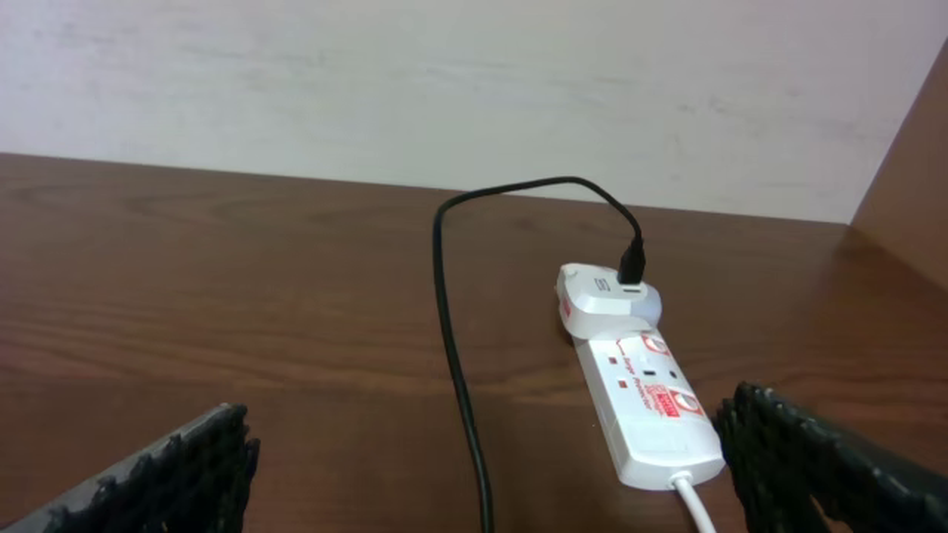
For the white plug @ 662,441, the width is six centimetres.
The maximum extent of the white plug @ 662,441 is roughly sixteen centimetres.
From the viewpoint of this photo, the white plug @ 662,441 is twenty-seven centimetres away.
